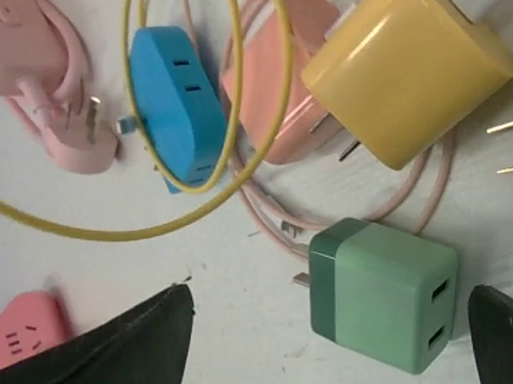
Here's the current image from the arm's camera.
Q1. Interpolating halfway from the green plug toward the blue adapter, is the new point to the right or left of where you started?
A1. left

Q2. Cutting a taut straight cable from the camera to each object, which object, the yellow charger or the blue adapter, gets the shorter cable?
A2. the yellow charger

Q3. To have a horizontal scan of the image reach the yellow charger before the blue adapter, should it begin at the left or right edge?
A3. right

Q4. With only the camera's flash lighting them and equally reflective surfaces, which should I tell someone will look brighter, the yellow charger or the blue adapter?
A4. the yellow charger

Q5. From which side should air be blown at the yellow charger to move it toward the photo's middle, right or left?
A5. right

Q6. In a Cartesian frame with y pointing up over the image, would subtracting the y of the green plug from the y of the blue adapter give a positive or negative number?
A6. positive

